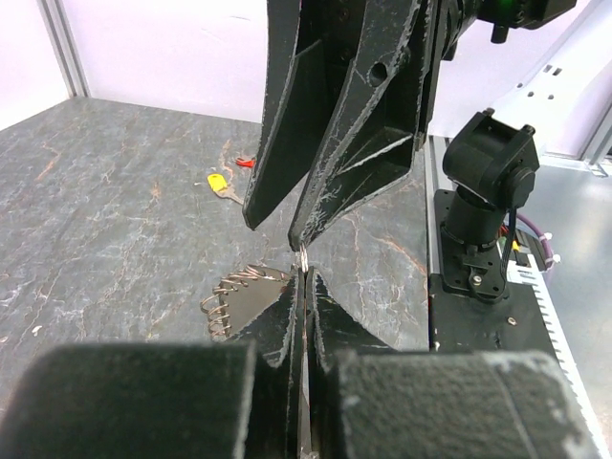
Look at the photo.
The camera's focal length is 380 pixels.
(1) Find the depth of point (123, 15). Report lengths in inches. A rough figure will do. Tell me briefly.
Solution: The range from the camera to point (123, 15) is 27 inches.
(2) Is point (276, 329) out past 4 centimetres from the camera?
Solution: Yes
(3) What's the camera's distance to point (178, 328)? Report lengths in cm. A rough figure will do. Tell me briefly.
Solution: In this image, the depth of point (178, 328) is roughly 35 centimetres.
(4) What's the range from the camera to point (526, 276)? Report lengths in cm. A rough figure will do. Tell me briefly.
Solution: Point (526, 276) appears at a camera distance of 43 centimetres.
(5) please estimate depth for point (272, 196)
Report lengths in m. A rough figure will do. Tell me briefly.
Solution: Seen from the camera, point (272, 196) lies at a depth of 0.19 metres.
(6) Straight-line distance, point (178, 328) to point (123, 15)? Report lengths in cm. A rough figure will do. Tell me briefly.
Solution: The vector from point (178, 328) to point (123, 15) has a length of 63 centimetres.
